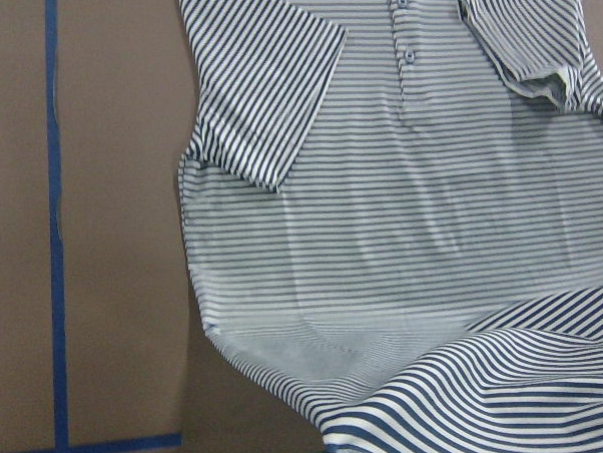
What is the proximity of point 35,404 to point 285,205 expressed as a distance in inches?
10.00

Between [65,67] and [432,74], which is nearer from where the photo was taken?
[65,67]

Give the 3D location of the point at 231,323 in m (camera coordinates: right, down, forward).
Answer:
(-0.058, 0.080, 0.386)

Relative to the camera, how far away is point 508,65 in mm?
451

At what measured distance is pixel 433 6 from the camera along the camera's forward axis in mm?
445

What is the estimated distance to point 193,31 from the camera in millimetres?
406

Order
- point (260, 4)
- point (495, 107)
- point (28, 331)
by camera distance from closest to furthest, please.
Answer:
point (28, 331) → point (260, 4) → point (495, 107)

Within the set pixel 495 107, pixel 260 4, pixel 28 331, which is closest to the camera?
pixel 28 331

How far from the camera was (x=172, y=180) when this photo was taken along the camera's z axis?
0.395 m

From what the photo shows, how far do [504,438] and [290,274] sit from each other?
0.219 m

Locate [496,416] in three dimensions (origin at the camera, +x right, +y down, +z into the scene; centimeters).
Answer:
(9.5, 9.3, 22.7)

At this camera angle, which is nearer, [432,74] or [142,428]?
[142,428]

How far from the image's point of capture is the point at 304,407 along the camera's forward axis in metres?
0.208

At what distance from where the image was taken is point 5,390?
14.10 inches

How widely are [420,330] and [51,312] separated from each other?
12.12 inches

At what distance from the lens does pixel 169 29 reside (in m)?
0.404

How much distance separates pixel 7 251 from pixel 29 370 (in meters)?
0.096

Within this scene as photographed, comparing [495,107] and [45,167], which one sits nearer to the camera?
[45,167]

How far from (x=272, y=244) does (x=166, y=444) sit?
184 millimetres

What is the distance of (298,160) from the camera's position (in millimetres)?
410

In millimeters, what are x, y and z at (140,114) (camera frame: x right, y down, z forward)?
(-136, -95, 394)

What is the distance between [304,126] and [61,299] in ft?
0.809

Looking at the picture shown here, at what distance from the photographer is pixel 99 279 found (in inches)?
14.89
